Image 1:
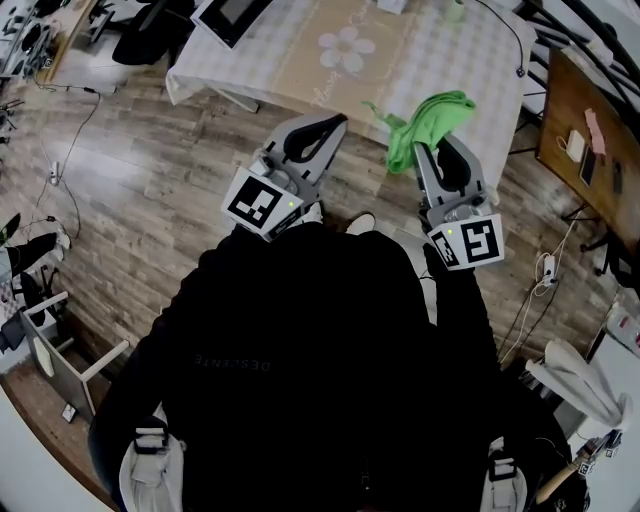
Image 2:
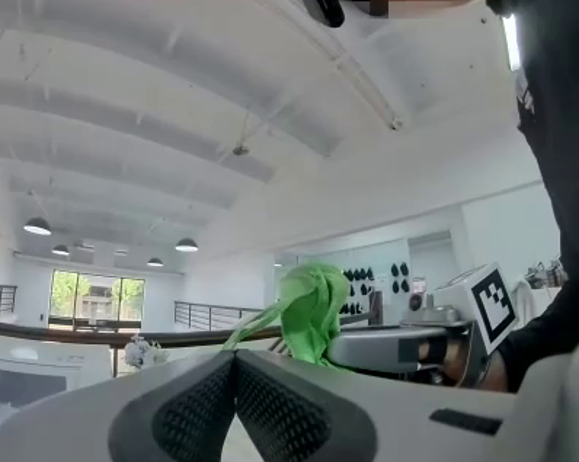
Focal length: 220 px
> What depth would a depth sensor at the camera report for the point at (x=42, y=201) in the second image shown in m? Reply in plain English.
About 2.88 metres.
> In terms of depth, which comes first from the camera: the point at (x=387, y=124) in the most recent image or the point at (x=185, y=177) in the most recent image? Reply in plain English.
The point at (x=387, y=124) in the most recent image.
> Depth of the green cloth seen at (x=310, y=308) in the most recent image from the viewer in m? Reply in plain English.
Estimated at 0.15 metres.
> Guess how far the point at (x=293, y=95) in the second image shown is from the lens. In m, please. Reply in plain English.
About 2.63 metres from the camera.
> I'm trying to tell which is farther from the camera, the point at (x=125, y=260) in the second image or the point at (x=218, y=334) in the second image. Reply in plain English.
I think the point at (x=125, y=260) in the second image.
